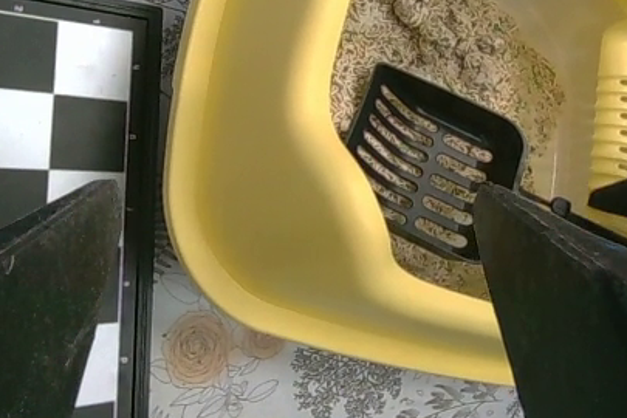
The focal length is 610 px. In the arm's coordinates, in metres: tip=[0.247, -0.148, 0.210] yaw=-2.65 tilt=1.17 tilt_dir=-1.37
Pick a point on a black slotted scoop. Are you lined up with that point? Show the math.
Black slotted scoop: at (428, 146)
Spot straight below the gripper: (90, 221)
Gap right in the picture ≈ 0.211 m
Gap up in the picture ≈ 0.055 m
Picture right, in the arm's axes = (cos(yaw), sin(yaw)) = (cos(-2.65), sin(-2.65)) = (-0.882, -0.472)
Picture up, in the arm's axes = (-sin(yaw), cos(yaw)) = (0.472, -0.882)
Move = gap right × picture right + gap up × picture up = 0.211 × (-0.882, -0.472) + 0.055 × (0.472, -0.882) = (-0.160, -0.148) m
New position = tip + move = (0.247, -0.148) + (-0.160, -0.148) = (0.087, -0.296) m
Distance to move = √((-0.160)² + (-0.148)²) = 0.218 m
Lined up (within 0.02 m)? 0.218 ≥ 0.02, so no
